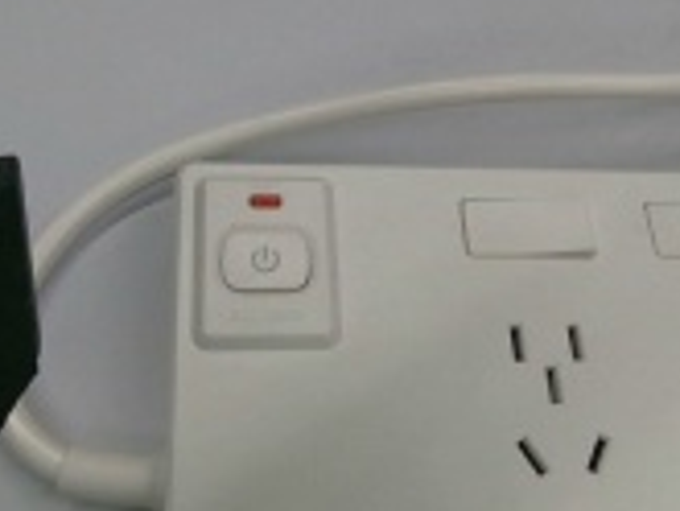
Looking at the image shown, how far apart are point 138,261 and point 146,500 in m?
0.056

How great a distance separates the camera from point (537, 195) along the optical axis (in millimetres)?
202

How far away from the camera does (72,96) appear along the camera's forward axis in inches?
8.85

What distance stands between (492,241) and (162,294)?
7.6cm

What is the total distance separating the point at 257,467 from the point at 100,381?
0.047 meters

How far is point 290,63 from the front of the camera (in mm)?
238

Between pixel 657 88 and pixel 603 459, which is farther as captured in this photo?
pixel 657 88

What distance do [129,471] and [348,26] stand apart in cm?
13.2

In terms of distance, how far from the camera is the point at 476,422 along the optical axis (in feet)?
0.586

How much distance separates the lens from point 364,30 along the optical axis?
9.67 inches

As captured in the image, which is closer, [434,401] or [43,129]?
[434,401]

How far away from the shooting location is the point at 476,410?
179mm

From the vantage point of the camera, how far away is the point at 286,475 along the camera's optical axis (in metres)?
0.170

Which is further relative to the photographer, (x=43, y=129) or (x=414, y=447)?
(x=43, y=129)

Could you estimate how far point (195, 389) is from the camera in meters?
0.174

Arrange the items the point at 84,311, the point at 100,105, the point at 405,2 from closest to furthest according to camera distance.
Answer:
the point at 84,311 < the point at 100,105 < the point at 405,2

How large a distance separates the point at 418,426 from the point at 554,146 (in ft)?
0.323

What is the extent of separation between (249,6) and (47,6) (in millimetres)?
53

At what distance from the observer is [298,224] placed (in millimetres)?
189

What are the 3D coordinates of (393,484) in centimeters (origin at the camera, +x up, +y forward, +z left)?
(-4.3, 17.2, -1.0)

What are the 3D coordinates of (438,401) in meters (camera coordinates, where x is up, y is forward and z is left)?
(-0.029, 0.179, -0.020)

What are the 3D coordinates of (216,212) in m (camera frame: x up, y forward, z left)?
(0.009, 0.187, 0.026)

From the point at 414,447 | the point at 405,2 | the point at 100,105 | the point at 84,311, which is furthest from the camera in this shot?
the point at 405,2
